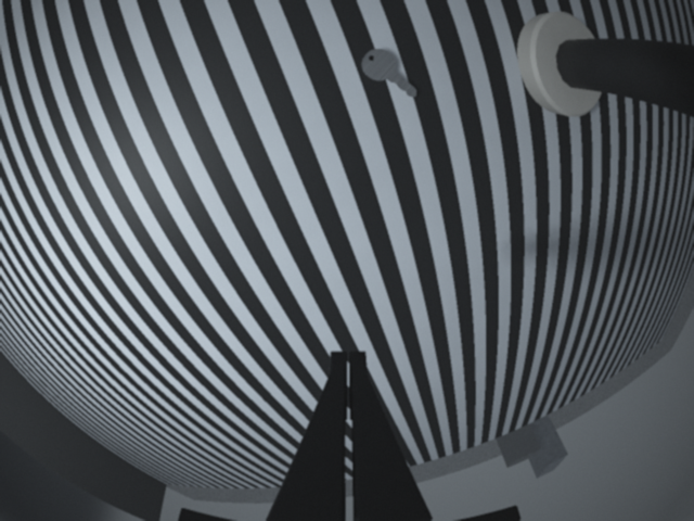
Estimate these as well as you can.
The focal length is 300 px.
<question>Which of the spot at pixel (131, 47) or the spot at pixel (614, 159) is the shorter distance from the camera?</question>
<answer>The spot at pixel (131, 47).</answer>
<question>How far are the key at (385, 70) and the spot at pixel (614, 159) from each other? A rough figure will do.</question>
<answer>26cm.</answer>
<question>Estimate how far from the lens the key at (385, 70) is. A rough figure will do.</question>
<answer>17cm.</answer>
<question>Which is the more faraway one, the spot at pixel (68, 410) or the spot at pixel (90, 129)?</question>
<answer>The spot at pixel (68, 410).</answer>
<question>What's the depth of the spot at pixel (409, 372) in this frame? A rough figure will do.</question>
<answer>34cm.</answer>
<question>How far does the spot at pixel (113, 305) lie from the point of view of this shot? A rough figure will do.</question>
<answer>25cm.</answer>
